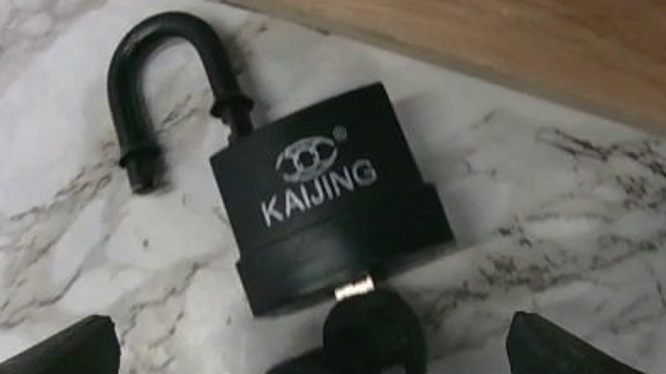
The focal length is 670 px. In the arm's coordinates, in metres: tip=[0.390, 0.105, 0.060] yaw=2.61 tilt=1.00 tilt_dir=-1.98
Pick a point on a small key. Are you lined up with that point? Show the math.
Small key: at (374, 330)
Going straight down, the gripper lands at: (332, 323)
Gap right in the picture ≈ 0.012 m
Gap up in the picture ≈ -0.002 m
Picture right, in the arm's axes = (cos(yaw), sin(yaw)) = (cos(2.61), sin(2.61)) = (-0.862, 0.507)
Picture up, in the arm's axes = (-sin(yaw), cos(yaw)) = (-0.507, -0.862)
Move = gap right × picture right + gap up × picture up = 0.012 × (-0.862, 0.507) + (-0.002) × (-0.507, -0.862) = (-0.009, 0.008) m
New position = tip + move = (0.390, 0.105) + (-0.009, 0.008) = (0.381, 0.113) m
Length of the move = √((-0.009)² + 0.008²) = 0.012 m
Lined up (within 0.02 m)? 0.012 < 0.02, so yes
